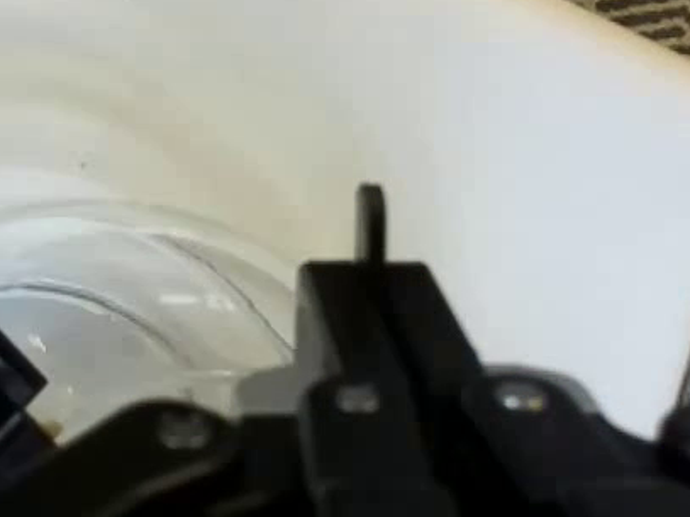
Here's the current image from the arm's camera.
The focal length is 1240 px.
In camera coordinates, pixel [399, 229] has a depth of 36cm.
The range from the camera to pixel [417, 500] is 11cm.
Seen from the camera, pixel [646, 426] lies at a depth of 40cm.
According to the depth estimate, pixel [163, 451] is 12cm from the camera.
